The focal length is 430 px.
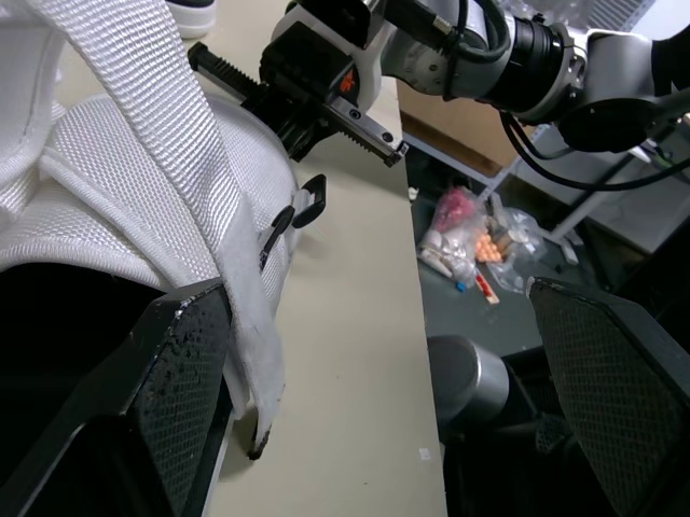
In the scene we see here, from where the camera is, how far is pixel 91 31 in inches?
2.83

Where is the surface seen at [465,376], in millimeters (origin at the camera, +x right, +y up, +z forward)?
(102, -103, 365)

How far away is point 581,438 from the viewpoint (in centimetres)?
7.9

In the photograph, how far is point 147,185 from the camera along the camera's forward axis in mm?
118

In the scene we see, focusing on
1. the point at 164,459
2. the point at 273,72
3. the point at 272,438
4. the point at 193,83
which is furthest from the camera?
the point at 273,72

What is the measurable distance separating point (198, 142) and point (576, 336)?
0.088 meters

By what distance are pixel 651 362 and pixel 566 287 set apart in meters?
0.027

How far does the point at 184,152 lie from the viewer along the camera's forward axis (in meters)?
0.090

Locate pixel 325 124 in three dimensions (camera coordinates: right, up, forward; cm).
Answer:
(-1.2, 7.0, 22.2)

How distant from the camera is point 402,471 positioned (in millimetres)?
164

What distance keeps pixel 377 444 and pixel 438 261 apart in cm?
132.4

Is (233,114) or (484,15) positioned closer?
(233,114)

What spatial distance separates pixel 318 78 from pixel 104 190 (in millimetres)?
123

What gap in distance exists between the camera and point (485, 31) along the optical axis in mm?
262

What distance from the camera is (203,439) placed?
0.081 m

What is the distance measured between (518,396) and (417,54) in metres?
0.295

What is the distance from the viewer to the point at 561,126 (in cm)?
31.2

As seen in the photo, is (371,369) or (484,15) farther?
(484,15)

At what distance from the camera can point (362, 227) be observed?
257mm

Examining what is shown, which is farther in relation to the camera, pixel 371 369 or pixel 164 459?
pixel 371 369

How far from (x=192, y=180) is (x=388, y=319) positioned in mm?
145

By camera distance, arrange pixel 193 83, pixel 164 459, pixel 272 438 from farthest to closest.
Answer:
pixel 272 438 → pixel 193 83 → pixel 164 459

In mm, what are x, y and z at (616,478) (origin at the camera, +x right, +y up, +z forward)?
(44, -37, 69)
